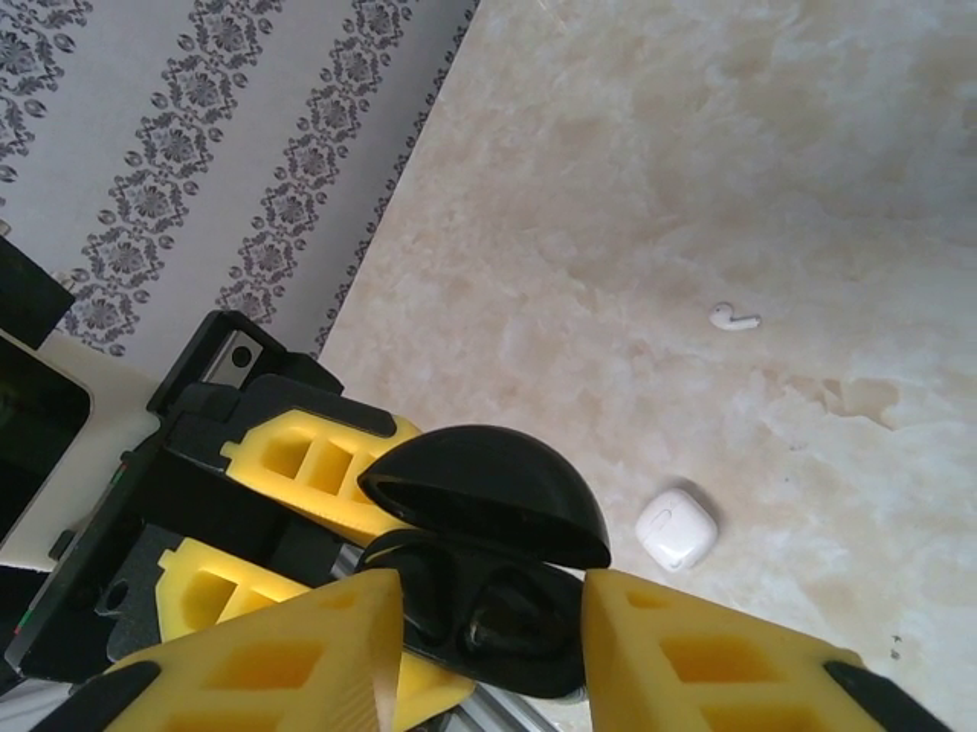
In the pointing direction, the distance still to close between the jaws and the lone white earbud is 31.3 centimetres.
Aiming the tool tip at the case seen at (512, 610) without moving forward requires 0.3 centimetres to the right and 0.4 centimetres down.
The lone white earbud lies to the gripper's right.
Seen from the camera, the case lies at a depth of 9.6 centimetres.
